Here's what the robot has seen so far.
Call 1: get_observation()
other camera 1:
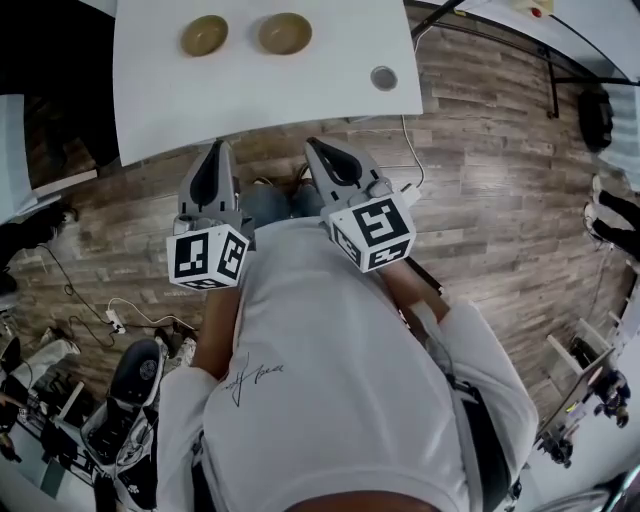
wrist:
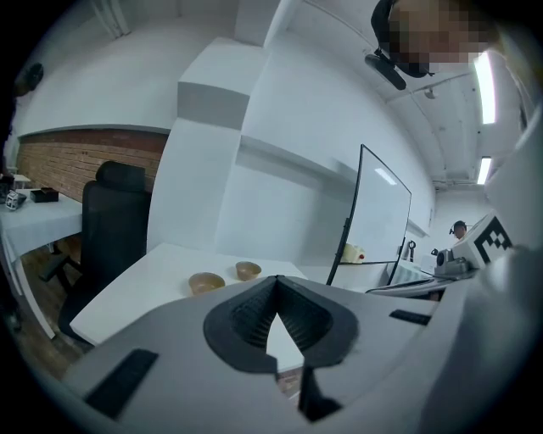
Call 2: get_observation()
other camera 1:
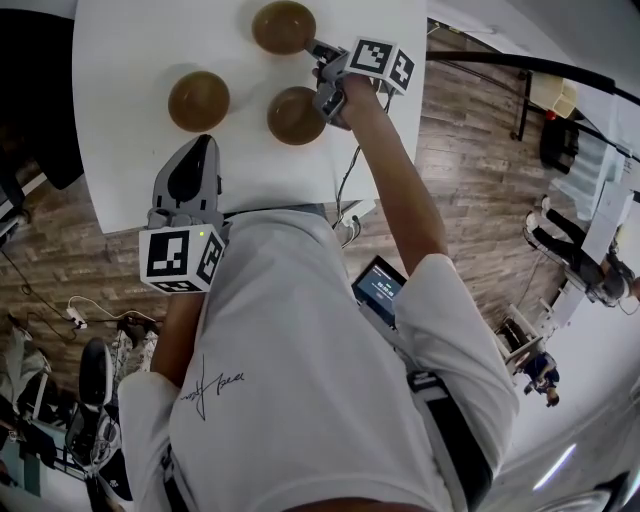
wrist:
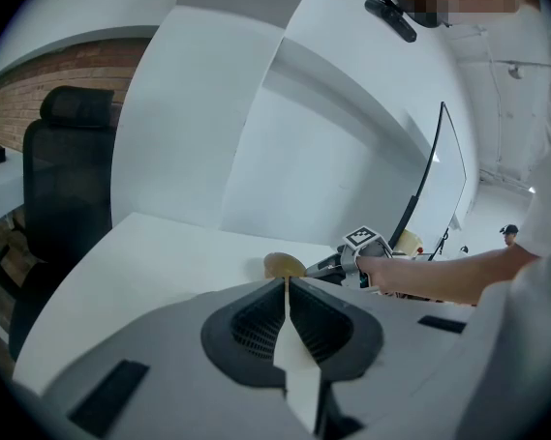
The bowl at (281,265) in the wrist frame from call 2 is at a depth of 0.37 m.
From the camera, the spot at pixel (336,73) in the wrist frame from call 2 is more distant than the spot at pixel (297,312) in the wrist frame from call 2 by 0.28 m.
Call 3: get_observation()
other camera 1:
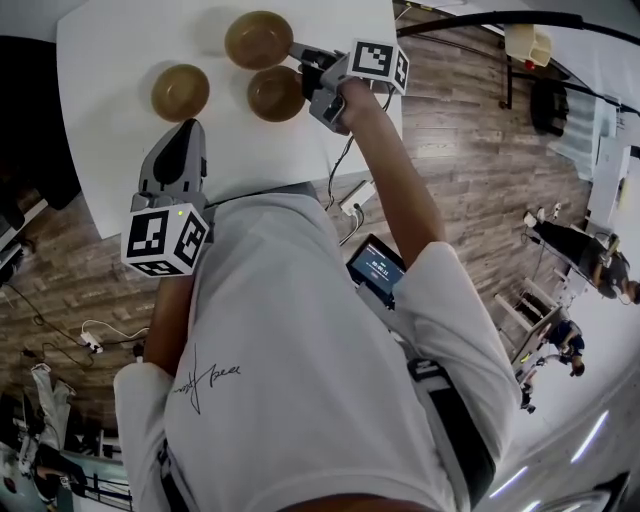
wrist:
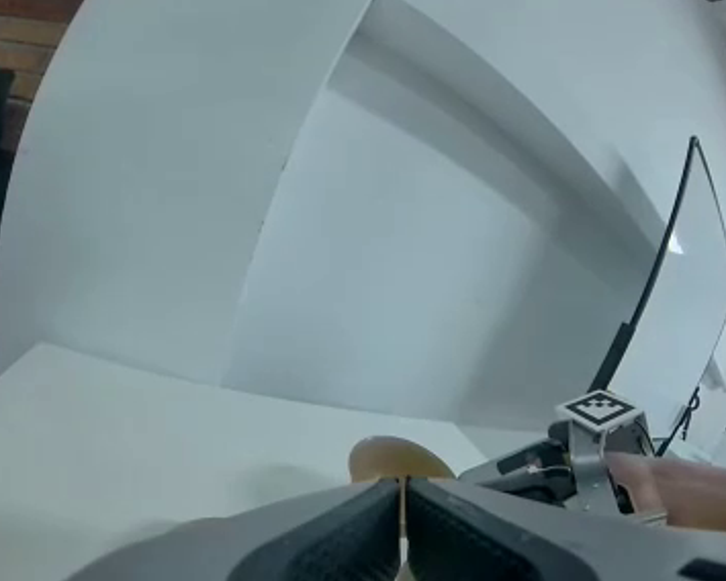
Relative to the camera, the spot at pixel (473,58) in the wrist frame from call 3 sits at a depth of 0.50 m.
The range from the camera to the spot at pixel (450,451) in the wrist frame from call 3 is 0.52 m.
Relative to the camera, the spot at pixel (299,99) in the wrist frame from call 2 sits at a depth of 0.52 m.
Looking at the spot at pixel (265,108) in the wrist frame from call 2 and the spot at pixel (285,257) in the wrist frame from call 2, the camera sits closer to the spot at pixel (285,257) in the wrist frame from call 2.
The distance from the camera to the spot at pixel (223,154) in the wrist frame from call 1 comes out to 0.63 m.
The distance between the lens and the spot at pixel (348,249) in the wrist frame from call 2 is 0.27 m.
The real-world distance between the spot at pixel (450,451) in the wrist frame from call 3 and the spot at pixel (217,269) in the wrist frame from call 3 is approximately 0.51 m.
